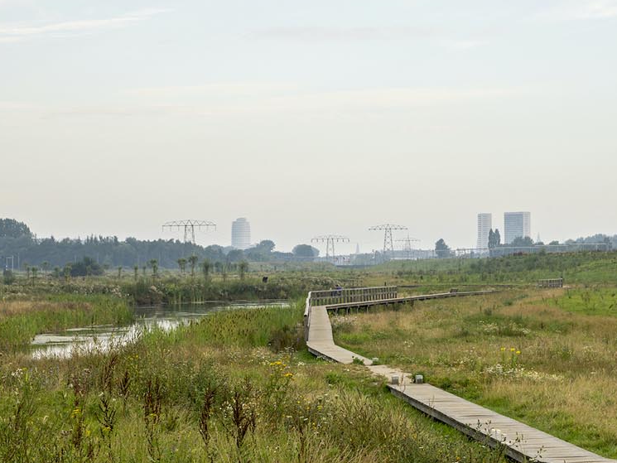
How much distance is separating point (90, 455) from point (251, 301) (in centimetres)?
5066

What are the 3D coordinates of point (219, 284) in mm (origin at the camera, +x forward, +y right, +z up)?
(65868, -6326, -3857)

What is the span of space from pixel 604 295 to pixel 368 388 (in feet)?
92.1

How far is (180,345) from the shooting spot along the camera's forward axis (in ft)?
73.6

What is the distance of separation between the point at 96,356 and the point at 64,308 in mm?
20741

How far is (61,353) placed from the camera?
21.3 meters

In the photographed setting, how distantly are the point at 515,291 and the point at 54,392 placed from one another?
137ft

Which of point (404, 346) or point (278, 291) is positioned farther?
point (278, 291)

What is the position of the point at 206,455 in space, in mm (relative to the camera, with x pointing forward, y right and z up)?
(7692, -849, -1898)

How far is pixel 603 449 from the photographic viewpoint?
10904 mm

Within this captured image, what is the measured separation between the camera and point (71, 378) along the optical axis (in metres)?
12.3

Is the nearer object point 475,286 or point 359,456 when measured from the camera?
point 359,456

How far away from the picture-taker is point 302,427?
9.59 metres

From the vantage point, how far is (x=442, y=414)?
12549 millimetres

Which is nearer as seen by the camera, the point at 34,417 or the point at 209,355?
the point at 34,417

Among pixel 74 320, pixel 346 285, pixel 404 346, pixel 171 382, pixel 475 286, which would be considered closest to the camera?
pixel 171 382

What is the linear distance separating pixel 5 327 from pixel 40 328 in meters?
4.40

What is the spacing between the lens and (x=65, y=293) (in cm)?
5321

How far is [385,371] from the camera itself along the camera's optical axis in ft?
58.5

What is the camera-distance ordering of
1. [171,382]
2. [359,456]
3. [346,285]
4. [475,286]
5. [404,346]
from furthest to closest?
[346,285] > [475,286] > [404,346] > [171,382] > [359,456]

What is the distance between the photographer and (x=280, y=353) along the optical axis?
2189cm

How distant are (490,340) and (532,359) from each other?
5.10 m

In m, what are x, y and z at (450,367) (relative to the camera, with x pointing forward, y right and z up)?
(18.71, 3.00, -2.87)
